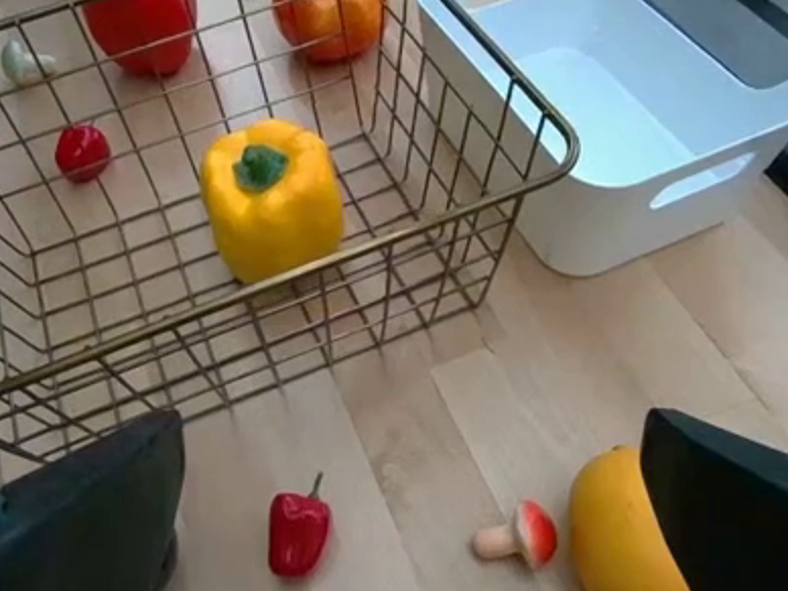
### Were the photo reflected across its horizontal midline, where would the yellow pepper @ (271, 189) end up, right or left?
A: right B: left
B

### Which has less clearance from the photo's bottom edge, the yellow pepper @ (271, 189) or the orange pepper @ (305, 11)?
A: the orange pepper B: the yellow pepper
B

